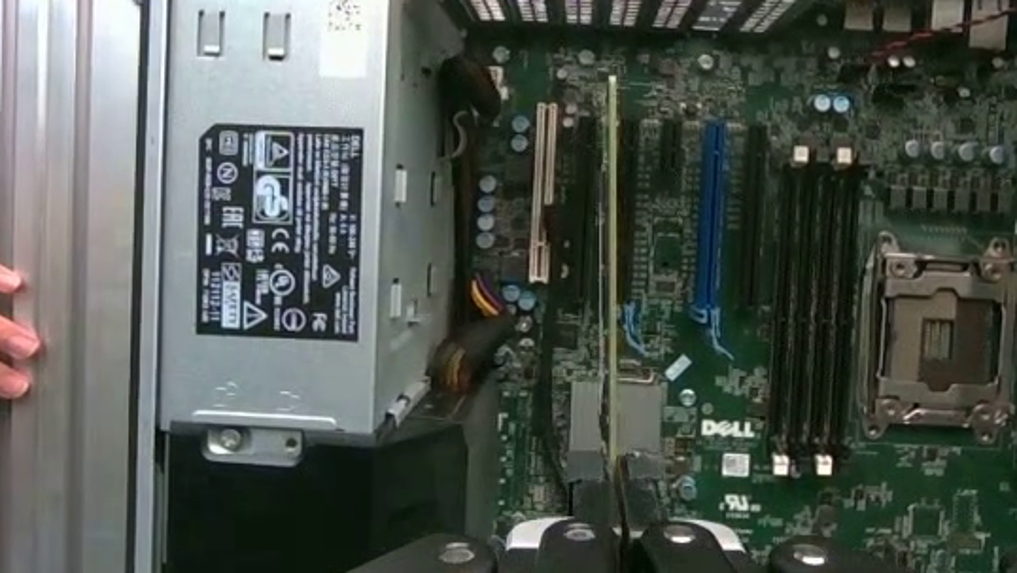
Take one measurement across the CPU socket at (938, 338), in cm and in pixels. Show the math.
Physical span ≈ 8.3 cm
Opposite edges: (935, 424), (941, 256)
Span in pixels = √((941 - 935)² + (424 - 256)²) = 168 px
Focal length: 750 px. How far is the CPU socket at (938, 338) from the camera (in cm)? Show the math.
Depth = focal length × physical span / span in pixels = 750 × 8.3 / 168 = 37.1 cm
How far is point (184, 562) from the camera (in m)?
0.228
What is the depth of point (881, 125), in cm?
36.4
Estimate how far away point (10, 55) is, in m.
0.389
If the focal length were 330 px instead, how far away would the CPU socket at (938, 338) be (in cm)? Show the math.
Depth = focal length × physical span / span in pixels = 330 × 8.3 / 168 = 16.3 cm
